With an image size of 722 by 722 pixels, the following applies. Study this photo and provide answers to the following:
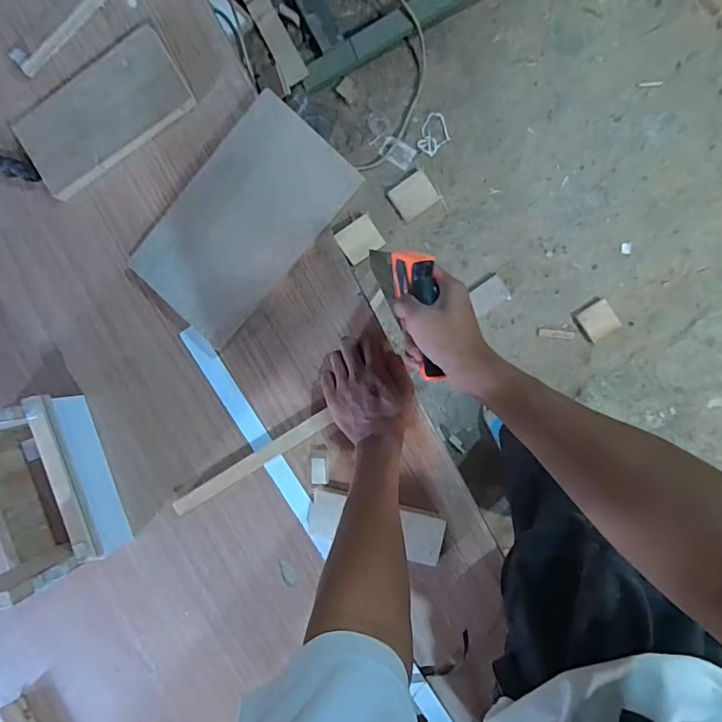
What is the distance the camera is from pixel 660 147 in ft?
3.877

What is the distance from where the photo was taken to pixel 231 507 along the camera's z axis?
24.38 inches

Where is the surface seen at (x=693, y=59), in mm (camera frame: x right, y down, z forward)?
(790, -703, 1164)

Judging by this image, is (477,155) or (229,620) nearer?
(229,620)

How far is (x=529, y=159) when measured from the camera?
4.107 feet

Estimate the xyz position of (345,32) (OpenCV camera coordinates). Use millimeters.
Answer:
(-30, -805, 1297)

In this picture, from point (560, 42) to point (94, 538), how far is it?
140.3 centimetres

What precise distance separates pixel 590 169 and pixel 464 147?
317 millimetres

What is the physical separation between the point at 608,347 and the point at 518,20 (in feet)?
2.720

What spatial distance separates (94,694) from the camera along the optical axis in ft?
2.171

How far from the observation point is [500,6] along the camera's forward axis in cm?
124.9

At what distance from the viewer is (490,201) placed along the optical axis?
50.38 inches

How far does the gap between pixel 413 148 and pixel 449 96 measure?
5.95 inches

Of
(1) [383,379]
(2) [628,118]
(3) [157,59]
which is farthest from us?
(2) [628,118]

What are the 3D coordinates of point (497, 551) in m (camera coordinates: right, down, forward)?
(0.170, 0.236, 0.567)

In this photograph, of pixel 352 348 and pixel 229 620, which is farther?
pixel 229 620

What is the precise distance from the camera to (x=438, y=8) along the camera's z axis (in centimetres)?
123.0

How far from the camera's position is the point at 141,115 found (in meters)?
0.618

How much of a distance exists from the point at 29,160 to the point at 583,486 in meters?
0.708

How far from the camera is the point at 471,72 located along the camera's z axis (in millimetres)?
1265

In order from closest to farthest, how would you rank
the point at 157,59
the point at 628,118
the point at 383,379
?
the point at 383,379 → the point at 157,59 → the point at 628,118

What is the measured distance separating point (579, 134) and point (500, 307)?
1.492 ft

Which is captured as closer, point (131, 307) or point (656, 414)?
point (131, 307)
